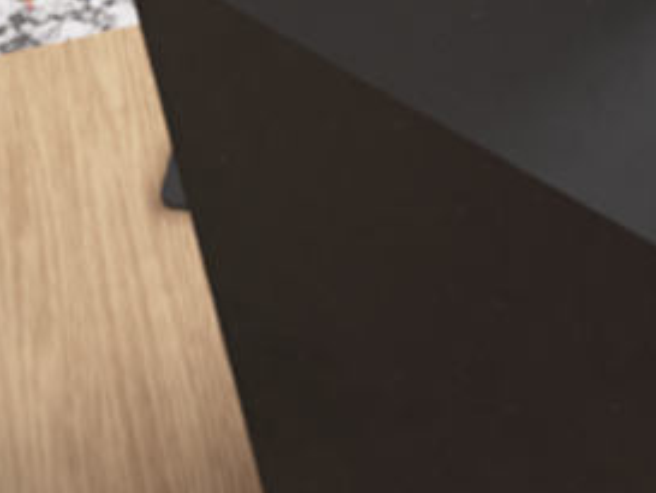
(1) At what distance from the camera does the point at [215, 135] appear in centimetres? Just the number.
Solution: 28.1
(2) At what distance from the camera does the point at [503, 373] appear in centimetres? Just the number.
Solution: 27.3
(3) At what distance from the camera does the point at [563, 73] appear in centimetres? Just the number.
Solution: 21.8
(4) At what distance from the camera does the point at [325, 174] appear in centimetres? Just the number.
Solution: 25.8
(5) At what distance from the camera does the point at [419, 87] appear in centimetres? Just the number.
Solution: 21.8
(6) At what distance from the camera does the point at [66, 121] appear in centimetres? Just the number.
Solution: 81.7
